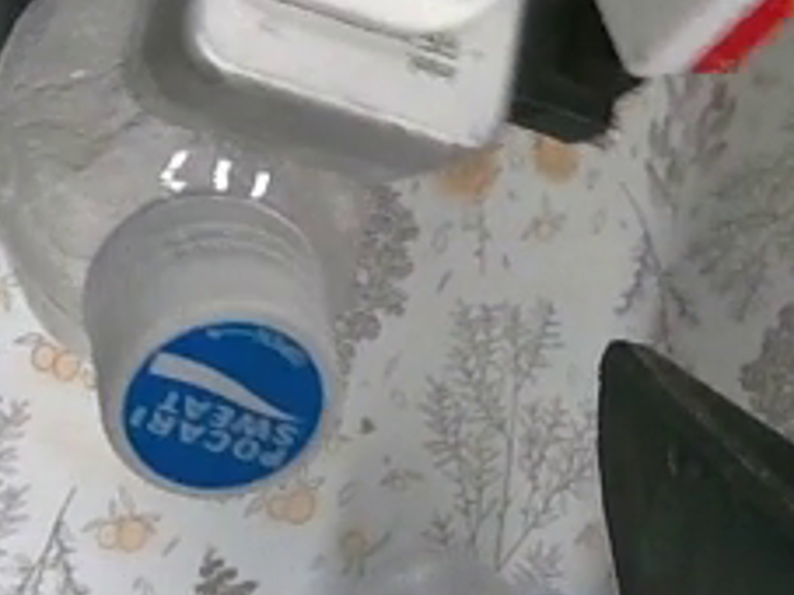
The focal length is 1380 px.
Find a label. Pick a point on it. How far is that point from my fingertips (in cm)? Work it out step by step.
Where the fingertips would meet: pixel (282, 378), depth: about 14.9 cm
Label: pixel (229, 404), depth: about 16.2 cm
Ahead = object depth - fingertip depth = 16.2 - 14.9 = 1.3 cm
Right of the fingertips: about -0.6 cm
Down from the fingertips: about 0.5 cm
Straight-line distance = sqrt(ahead^2 + right^2 + down^2) = sqrt(1.3^2 + (-0.6)^2 + 0.5^2) = 1.5 cm
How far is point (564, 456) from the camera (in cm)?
51.6
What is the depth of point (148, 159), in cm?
18.5
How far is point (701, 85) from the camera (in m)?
0.550
